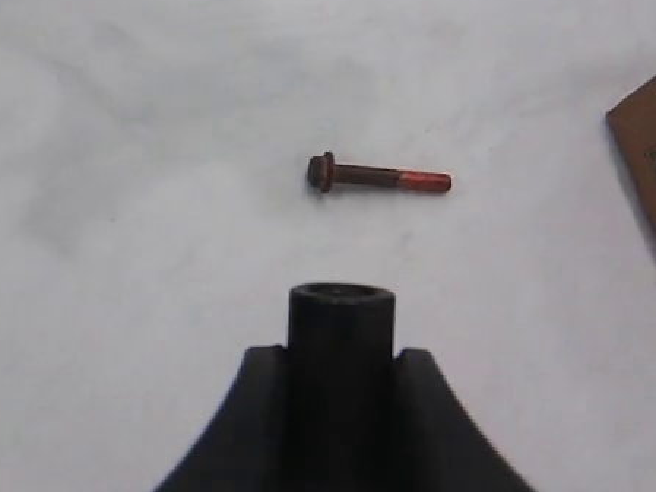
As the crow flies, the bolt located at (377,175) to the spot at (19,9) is 7.5 inches.
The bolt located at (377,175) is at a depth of 13.9 inches.
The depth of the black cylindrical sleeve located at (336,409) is 4.2 inches.
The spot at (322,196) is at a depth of 13.9 inches.
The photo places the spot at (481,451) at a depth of 3.4 inches.
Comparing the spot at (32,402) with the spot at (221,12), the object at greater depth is the spot at (221,12).
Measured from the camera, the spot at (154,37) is 13.9 inches away.
